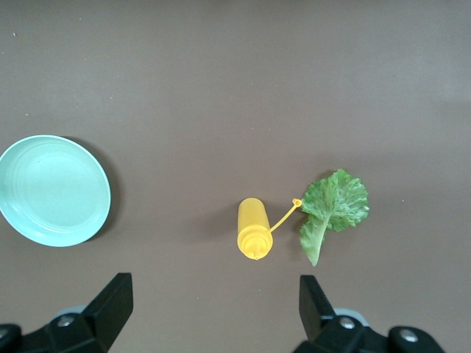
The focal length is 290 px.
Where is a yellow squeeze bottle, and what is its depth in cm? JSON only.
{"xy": [254, 239], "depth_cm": 36.9}
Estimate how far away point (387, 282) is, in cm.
55.1
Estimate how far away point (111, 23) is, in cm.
45.4
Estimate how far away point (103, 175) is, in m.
0.485
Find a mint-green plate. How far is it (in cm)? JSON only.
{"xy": [54, 185], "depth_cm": 50.3}
